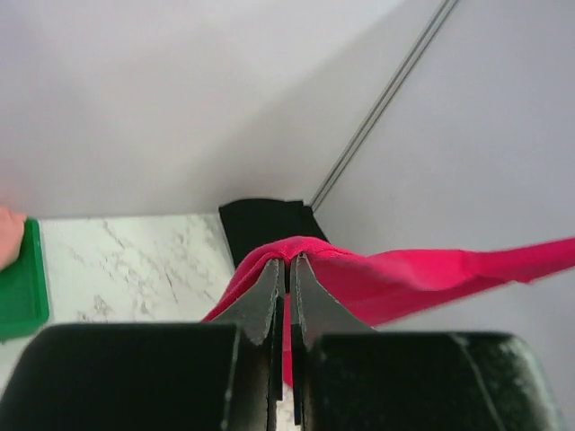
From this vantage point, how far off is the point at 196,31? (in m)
0.648 metres
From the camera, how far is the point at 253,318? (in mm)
80 millimetres
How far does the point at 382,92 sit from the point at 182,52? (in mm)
593 millimetres
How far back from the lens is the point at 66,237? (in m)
0.780 metres
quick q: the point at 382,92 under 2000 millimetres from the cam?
yes
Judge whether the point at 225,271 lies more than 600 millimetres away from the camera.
yes
